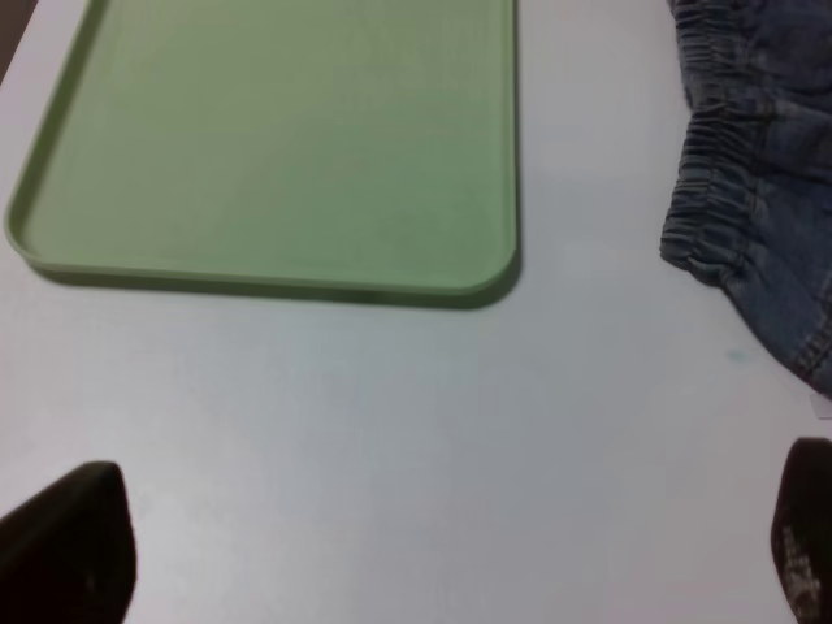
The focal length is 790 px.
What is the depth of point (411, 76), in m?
0.477
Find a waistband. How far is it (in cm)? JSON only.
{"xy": [741, 195], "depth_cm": 42.8}
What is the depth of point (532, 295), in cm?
40.9
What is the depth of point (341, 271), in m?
0.407
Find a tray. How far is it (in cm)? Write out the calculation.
Position in the image: (274, 144)
Edges: (30, 154), (516, 154)
Size in pixels = 516 - 30 = 486 px
Actual size ~ 26.5 cm
Depth = focal length * actual size / size in pixels = 790 * 26.5 / 486 = 43.1 cm
